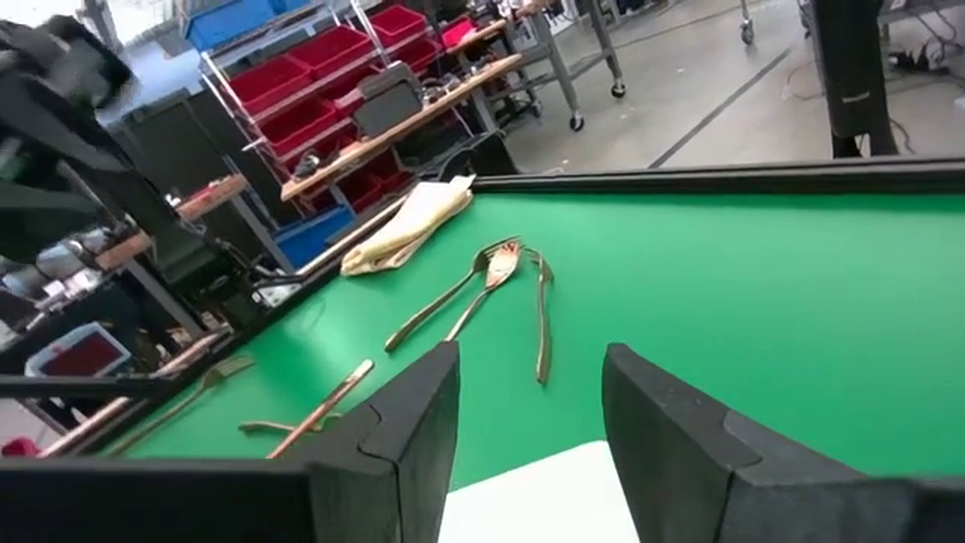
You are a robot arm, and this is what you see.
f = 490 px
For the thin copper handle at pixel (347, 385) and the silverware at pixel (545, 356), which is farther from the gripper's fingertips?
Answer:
thin copper handle
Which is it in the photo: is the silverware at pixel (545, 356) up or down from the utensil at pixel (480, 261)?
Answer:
down
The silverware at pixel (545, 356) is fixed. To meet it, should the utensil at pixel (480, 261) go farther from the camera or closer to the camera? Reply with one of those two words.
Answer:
closer
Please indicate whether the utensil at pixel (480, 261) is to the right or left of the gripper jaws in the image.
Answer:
left
